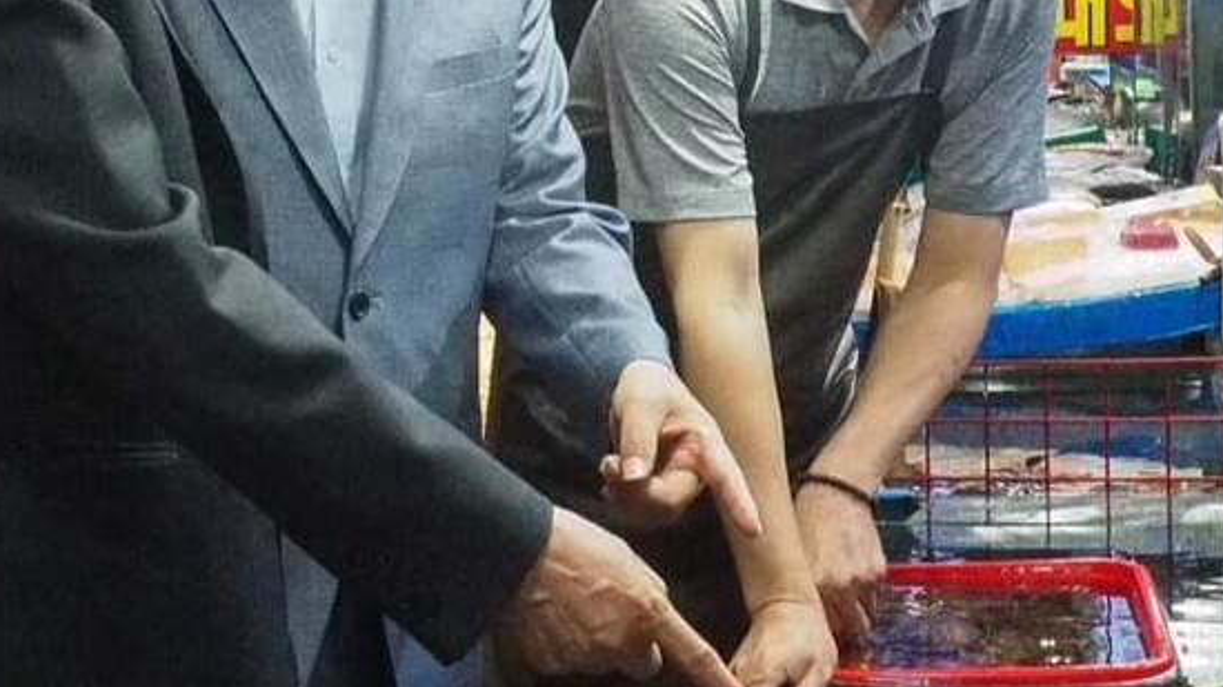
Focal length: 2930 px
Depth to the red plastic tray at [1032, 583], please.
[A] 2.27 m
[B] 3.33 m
A
